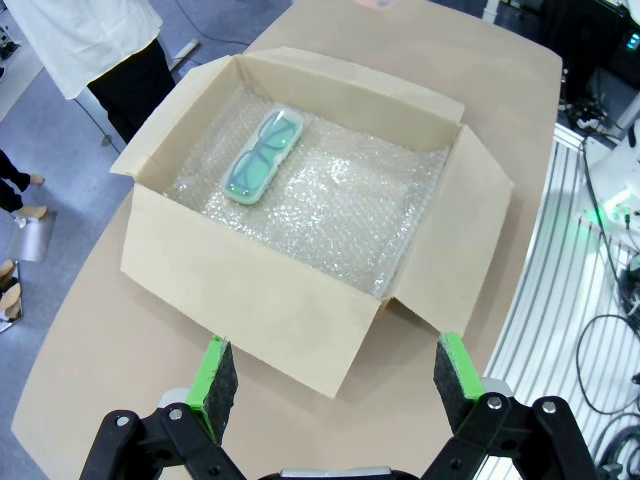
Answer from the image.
Question: How far is it from the surface at [241, 66] over to the surface at [291, 393]? Report lengths in centimetres. A rough figure will do. Number only.
Answer: 48

Question: How far is it from the surface at [27, 187] over to the surface at [372, 164]? Report lengths in centimetres. A rough figure will do. Number only.
Answer: 228

Question: How far is it from the surface at [385, 49] over to the surface at [379, 257]? Report lengths in centimetres. A rough figure will do. Number only.
Answer: 42

Question: I'd like the distance from the camera to the surface at [385, 49]. Report lengths in centimetres. A rough figure will do. Number only.
Answer: 62

Question: Say whether the surface at [27, 187] sits closer to the lens than the surface at [291, 393] does.
Answer: No

Question: the depth at the surface at [379, 257]? Report lengths in centimetres. A rough figure will do. Number only.
Answer: 47

